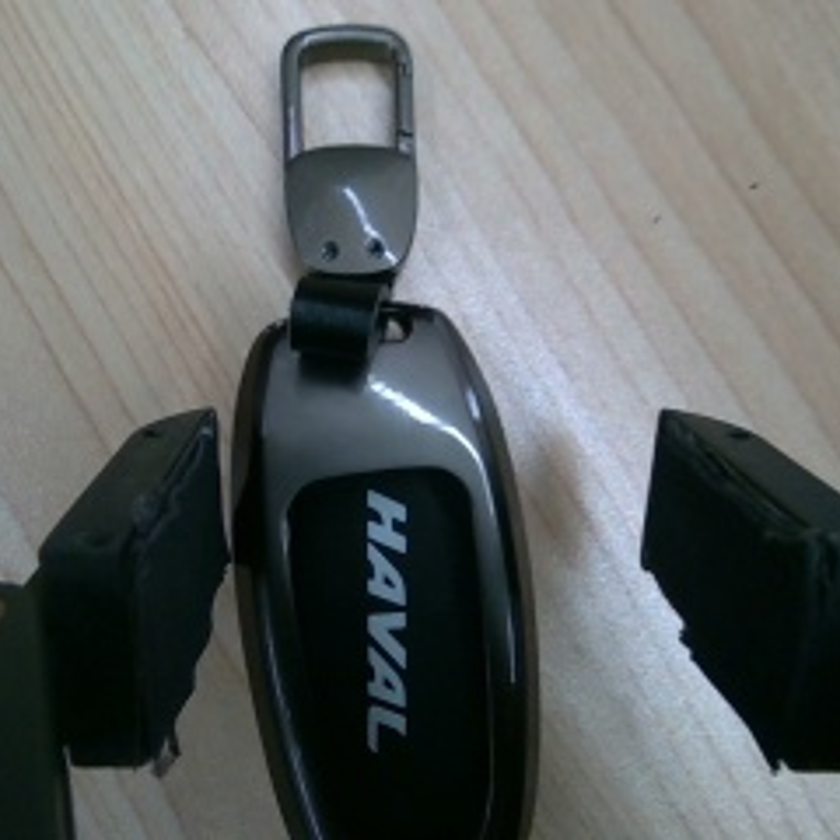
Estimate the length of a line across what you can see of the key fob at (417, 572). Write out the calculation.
Physical size ≈ 3.9 cm
Opposite edges: (241, 589), (526, 563)
Size in the image = √((526 − 241)² + (589 − 563)²) = 286 px
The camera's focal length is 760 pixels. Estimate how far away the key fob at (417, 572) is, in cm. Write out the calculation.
Distance = focal length × physical size ÷ size in the image = 760 × 3.9 ÷ 286 = 10.4 cm
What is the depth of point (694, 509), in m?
0.09
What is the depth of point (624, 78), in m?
0.13
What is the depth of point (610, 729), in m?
0.12
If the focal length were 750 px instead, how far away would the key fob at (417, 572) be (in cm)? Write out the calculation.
Distance = focal length × physical size ÷ size in the image = 750 × 3.9 ÷ 286 = 10.2 cm
